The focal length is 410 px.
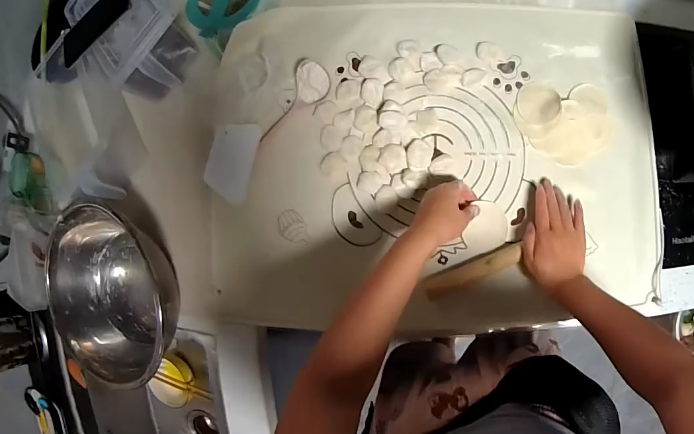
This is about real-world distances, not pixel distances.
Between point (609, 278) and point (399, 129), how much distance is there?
0.391m

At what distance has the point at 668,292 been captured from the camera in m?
0.496

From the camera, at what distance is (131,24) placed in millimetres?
555

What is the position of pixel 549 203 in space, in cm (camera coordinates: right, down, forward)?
(28.0, -1.4, 51.8)

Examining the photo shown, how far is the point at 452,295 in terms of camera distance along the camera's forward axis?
0.550 meters

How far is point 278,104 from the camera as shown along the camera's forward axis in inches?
24.21

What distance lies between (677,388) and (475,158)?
1.358 feet

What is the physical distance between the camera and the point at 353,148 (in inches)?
23.17

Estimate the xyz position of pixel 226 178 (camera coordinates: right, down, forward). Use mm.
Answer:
(-193, -54, 625)

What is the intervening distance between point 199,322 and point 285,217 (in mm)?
244

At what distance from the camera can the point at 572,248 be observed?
48.5 cm

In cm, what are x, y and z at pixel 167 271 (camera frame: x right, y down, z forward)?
(-28.7, 9.2, 59.5)

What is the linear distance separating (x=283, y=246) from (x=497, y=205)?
0.321 meters

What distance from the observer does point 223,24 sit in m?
0.565

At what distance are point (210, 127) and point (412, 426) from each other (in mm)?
520

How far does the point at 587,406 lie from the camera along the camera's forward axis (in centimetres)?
39.8

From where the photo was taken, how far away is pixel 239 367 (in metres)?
0.624

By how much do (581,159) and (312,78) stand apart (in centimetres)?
41.9
